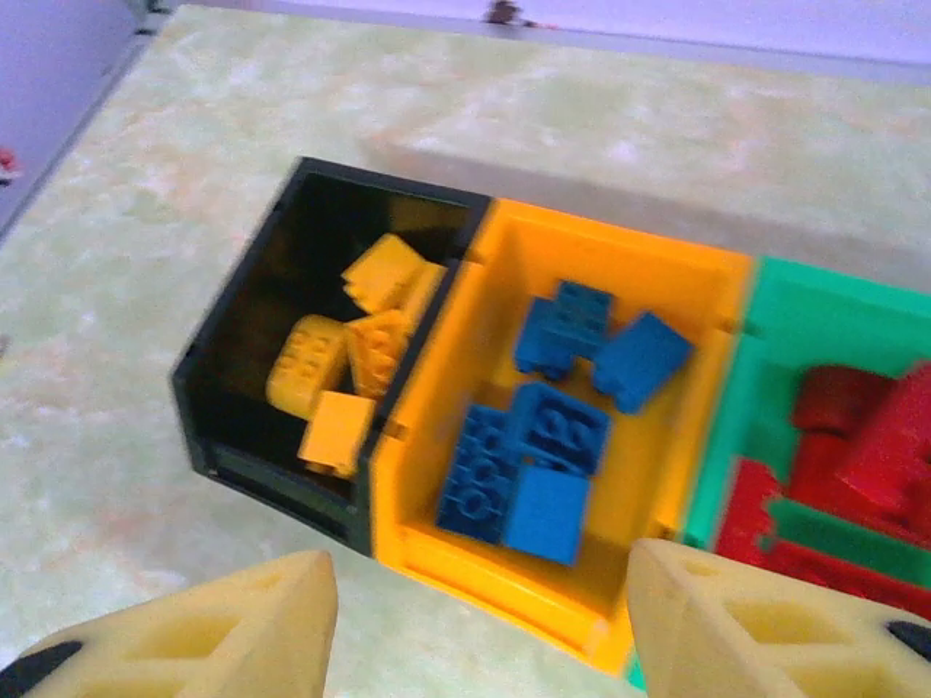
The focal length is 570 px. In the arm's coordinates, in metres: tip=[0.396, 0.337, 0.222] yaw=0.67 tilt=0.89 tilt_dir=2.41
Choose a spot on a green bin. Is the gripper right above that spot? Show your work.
Green bin: pixel (815, 291)
Going straight down, the gripper lands at: (564, 596)
Error right in the image ≈ 0.115 m
Error up in the image ≈ 0.109 m
Image right, in the arm's axes = (cos(yaw), sin(yaw)) = (cos(0.67), sin(0.67)) = (0.784, 0.621)
Image up, in the arm's axes = (-sin(yaw), cos(yaw)) = (-0.621, 0.784)
Move = error right × image right + error up × image up = 0.115 × (0.784, 0.621) + 0.109 × (-0.621, 0.784) = (0.022, 0.157) m
Target = tip + move = (0.396, 0.337) + (0.022, 0.157) = (0.418, 0.494) m
Length of the move = √(0.022² + 0.157²) = 0.159 m
Lined up (within 0.02 m)? 0.159 ≥ 0.02, so no
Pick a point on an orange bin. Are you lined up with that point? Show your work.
Orange bin: pixel (495, 570)
Going straight down, the gripper lands at: (564, 596)
Error right in the image ≈ -0.028 m
Error up in the image ≈ 0.011 m
Image right, in the arm's axes = (cos(yaw), sin(yaw)) = (cos(0.67), sin(0.67)) = (0.784, 0.621)
Image up, in the arm's axes = (-sin(yaw), cos(yaw)) = (-0.621, 0.784)
Move = error right × image right + error up × image up = -0.028 × (0.784, 0.621) + 0.011 × (-0.621, 0.784) = (-0.029, -0.009) m
Target = tip + move = (0.396, 0.337) + (-0.029, -0.009) = (0.367, 0.328) m
Length of the move = √((-0.029)² + (-0.009)²) = 0.030 m
Lined up (within 0.02 m)? 0.030 ≥ 0.02, so no
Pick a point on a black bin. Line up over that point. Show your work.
Black bin: pixel (233, 330)
Going straight down, the gripper lands at: (564, 596)
Error right in the image ≈ -0.158 m
Error up in the image ≈ 0.132 m
Image right, in the arm's axes = (cos(yaw), sin(yaw)) = (cos(0.67), sin(0.67)) = (0.784, 0.621)
Image up, in the arm's axes = (-sin(yaw), cos(yaw)) = (-0.621, 0.784)
Move = error right × image right + error up × image up = -0.158 × (0.784, 0.621) + 0.132 × (-0.621, 0.784) = (-0.206, 0.005) m
Target = tip + move = (0.396, 0.337) + (-0.206, 0.005) = (0.190, 0.342) m
Length of the move = √((-0.206)² + 0.005²) = 0.206 m
Lined up already (within 0.02 m)? 0.206 ≥ 0.02, so no
